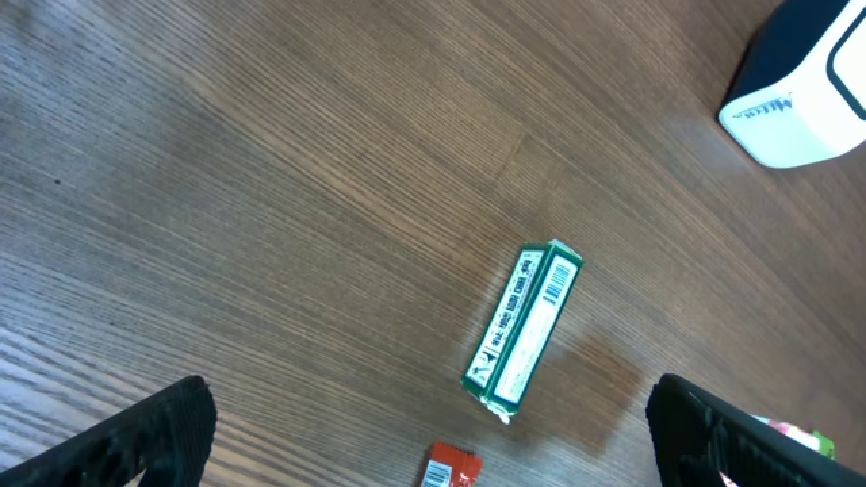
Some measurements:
Along the viewing direction, how far away is the green box at [501, 371]?
=> Somewhere near 236 mm.
Along the viewing direction, how far away is the white barcode scanner at [792, 115]?
=> About 308 mm from the camera.
Can u tell how long the green box at [501, 371] is
=> Roughly 98 mm.
the green box at [501, 371], width
=> The green box at [501, 371]: about 36 mm.
